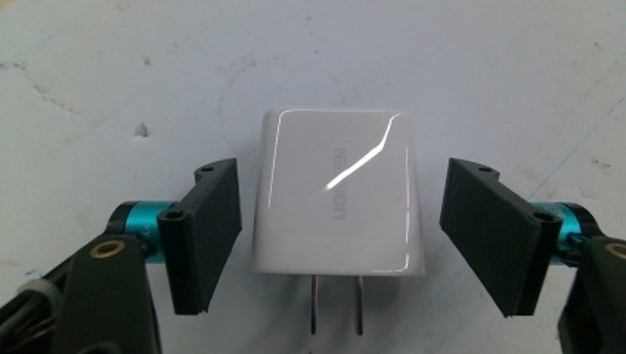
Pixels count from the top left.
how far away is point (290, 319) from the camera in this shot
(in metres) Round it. Depth: 0.10m.
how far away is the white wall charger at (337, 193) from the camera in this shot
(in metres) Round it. Depth: 0.09m.
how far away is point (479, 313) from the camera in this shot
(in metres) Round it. Depth: 0.10m.
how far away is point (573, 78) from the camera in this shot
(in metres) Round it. Depth: 0.13m.
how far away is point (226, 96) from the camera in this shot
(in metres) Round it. Depth: 0.13m.
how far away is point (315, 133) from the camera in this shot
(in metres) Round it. Depth: 0.09m.
